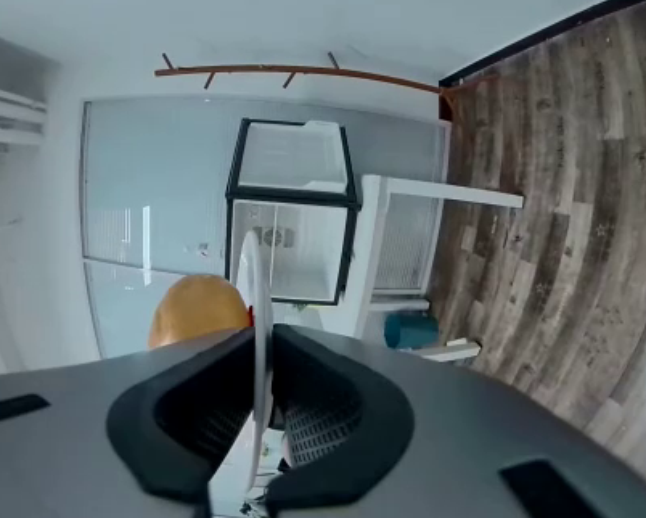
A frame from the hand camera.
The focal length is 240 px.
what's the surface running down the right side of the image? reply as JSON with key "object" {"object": "wood plank floor"}
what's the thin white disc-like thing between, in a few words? the two black gripper fingers
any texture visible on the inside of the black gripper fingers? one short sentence Yes, the inner faces have a grid-like mesh pattern.
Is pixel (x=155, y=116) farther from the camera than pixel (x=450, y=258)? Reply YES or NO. NO
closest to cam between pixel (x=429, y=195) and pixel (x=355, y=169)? Pixel (x=429, y=195)
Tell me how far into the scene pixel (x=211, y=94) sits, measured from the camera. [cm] 100.6 cm
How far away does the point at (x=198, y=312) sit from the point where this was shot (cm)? 11.4 cm
